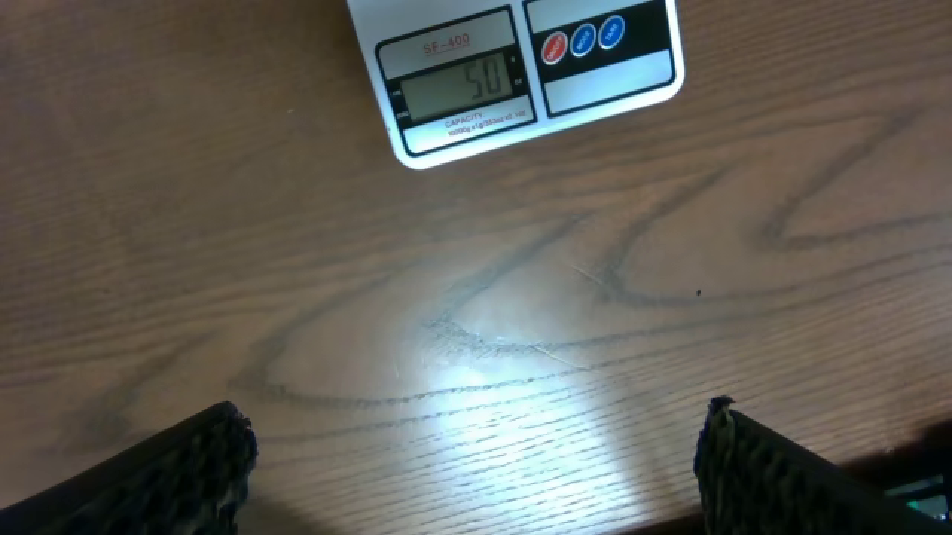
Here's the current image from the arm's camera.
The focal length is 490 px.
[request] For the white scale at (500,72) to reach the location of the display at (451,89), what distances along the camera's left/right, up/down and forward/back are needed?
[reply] left 0.024 meters, down 0.008 meters, forward 0.001 meters
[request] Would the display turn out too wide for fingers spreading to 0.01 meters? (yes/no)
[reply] yes
